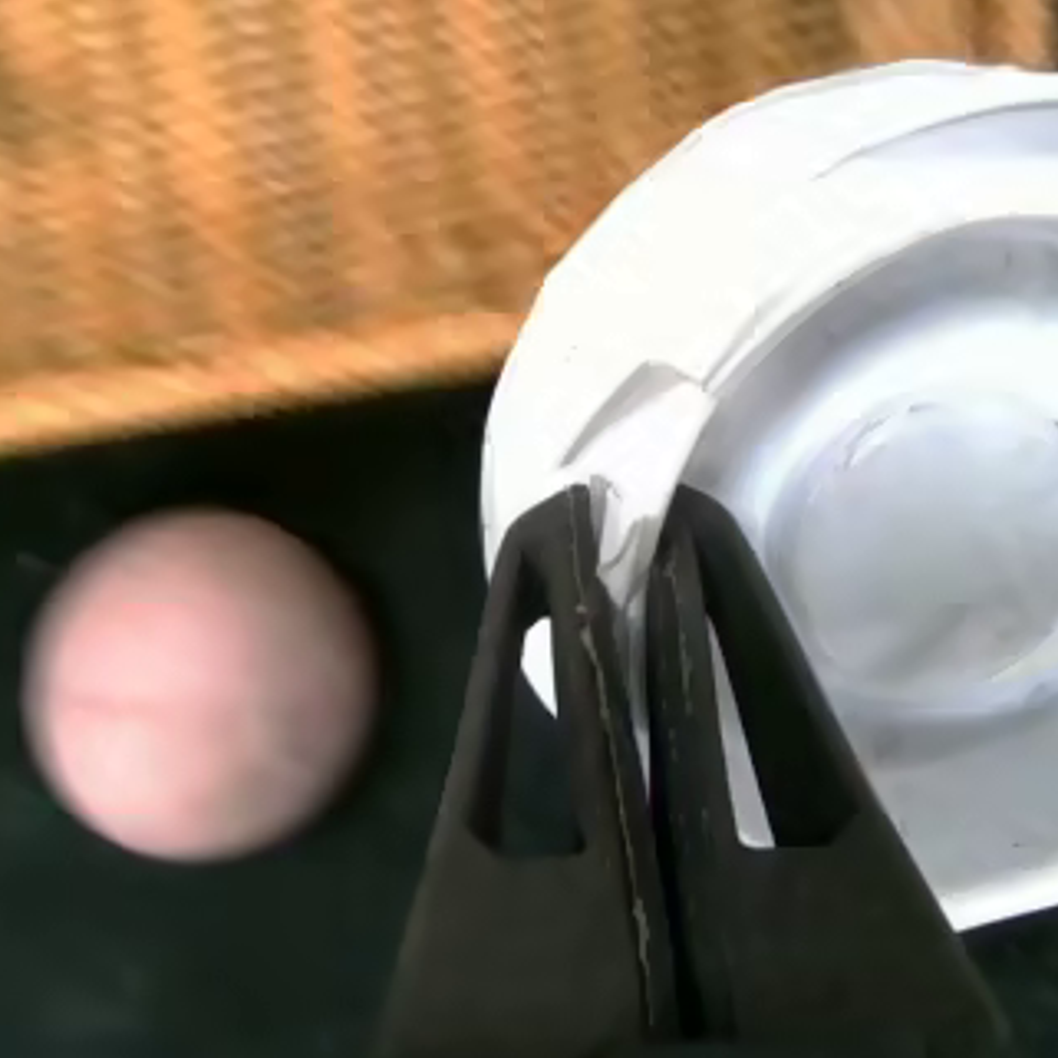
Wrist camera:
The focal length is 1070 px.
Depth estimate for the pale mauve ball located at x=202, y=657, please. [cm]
About 20 cm.
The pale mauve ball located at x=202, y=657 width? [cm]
About 7 cm.
